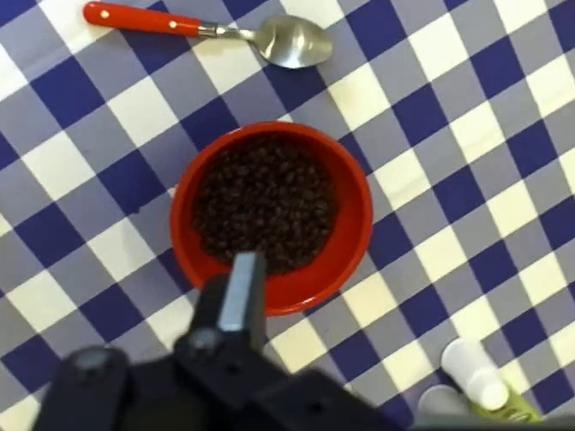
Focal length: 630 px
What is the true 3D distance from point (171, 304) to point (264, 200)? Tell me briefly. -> Going straight from point (171, 304) to point (264, 200) covers 13.2 centimeters.
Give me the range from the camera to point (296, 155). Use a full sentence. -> The distance from the camera to point (296, 155) comes out to 51.9 centimeters.
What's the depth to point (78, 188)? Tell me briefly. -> The distance from the camera to point (78, 188) is 52.5 centimeters.
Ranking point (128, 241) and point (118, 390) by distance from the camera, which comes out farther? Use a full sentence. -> Out of point (128, 241) and point (118, 390), the one further from the camera is point (128, 241).
